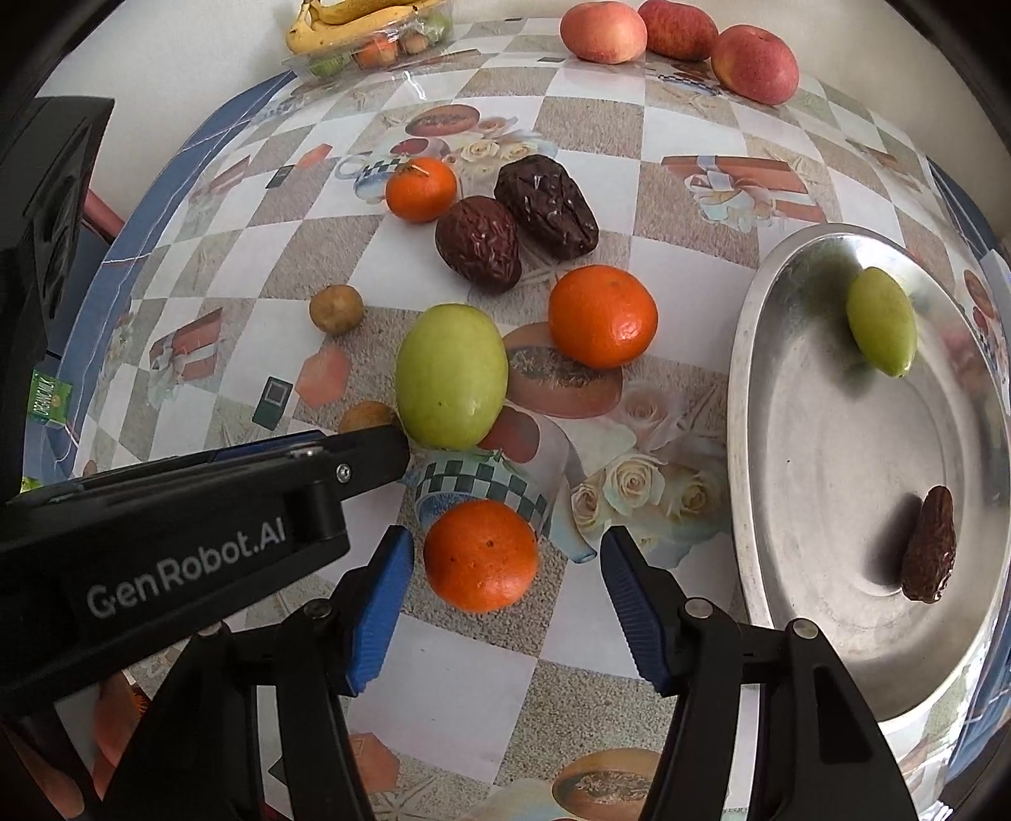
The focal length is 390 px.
Prompt: camera to the green fruit near (450, 360) distance pls
In mm, please. Digits only.
Response: 121

Prompt: Determine the physical width of the green fruit near (450, 360). In mm, please. Digits only.
Response: 38

Prompt: How much distance separates the camera from the steel bowl near (837, 448)? In mm, please. Digits only.
Response: 123

